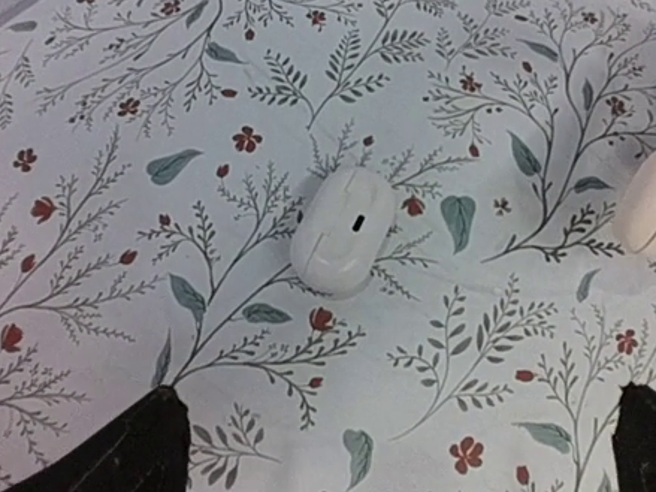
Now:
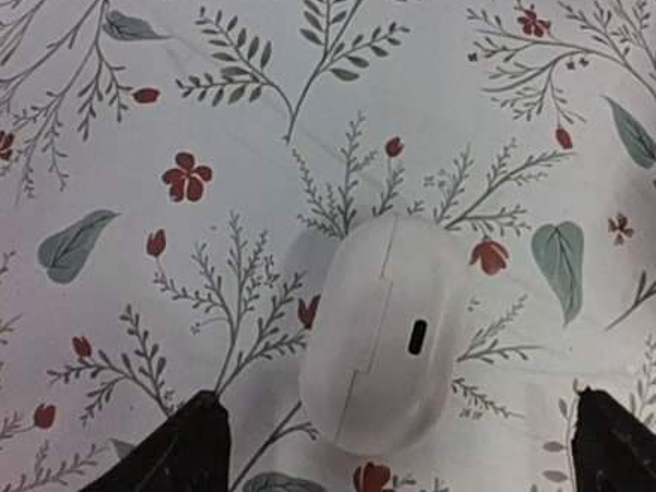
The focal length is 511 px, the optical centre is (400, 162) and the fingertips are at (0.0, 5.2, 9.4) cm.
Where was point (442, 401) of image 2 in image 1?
[369, 274]
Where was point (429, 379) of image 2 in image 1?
[362, 248]
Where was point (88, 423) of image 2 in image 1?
[157, 263]
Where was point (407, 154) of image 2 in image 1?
[375, 145]
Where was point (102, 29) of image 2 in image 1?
[204, 51]
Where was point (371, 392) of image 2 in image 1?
[328, 247]
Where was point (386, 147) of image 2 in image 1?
[364, 140]
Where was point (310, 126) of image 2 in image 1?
[322, 123]
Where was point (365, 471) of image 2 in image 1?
[317, 312]
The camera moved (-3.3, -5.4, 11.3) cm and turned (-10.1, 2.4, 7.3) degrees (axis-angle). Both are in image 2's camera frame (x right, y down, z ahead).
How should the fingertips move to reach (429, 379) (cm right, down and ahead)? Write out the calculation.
In image 1: (362, 248)
Lens distortion: large, but it has little effect on this depth
Corrected for the turn = (362, 248) rotated by (10.1, -2.4, -7.3) degrees = (347, 163)
Shift in y = 163 - 379 = -216 px
Pixels from centre = 163 - 162 = 1 px
Depth = (focal length * move down - pixels from centre * move ahead) / shift = (511 * (-5.4) - 1 * 11.3) / (-216) = (-2759.4 - 11.3) / (-216) = -2770.7 / (-216) = 12.8 cm
Right of the camera ≈ 0.8 cm
Down from the camera ≈ 5.8 cm
From the fingertips = (right, down, depth) - fingertips = (0.8, 5.8, 12.8) - (0.0, 5.2, 9.4) = (0.8, 0.6, 3.4) cm
Would closing now pinch that exact spot? no
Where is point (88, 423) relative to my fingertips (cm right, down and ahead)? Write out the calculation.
In image 1: (157, 263)
Lens distortion: too large to triangulate
Depth by eye ≈ 12.1 cm
Right of the camera ≈ -9.5 cm
Down from the camera ≈ 7.9 cm
From the fingertips = (right, down, depth) - fingertips = (-9.5, 7.9, 12.1) - (0.0, 5.2, 9.4) = (-9.5, 2.7, 2.7) cm
Would closing now pinch that exact spot? no
